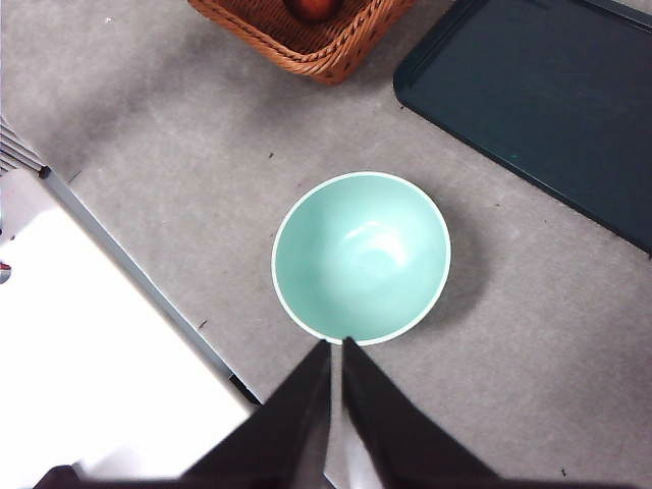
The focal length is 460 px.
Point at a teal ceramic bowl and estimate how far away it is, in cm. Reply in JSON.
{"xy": [361, 254], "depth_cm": 36.1}
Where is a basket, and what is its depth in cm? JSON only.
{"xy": [324, 51], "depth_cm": 35.5}
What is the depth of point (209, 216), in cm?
41.1
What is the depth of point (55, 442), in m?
0.378
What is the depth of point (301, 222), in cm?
33.9
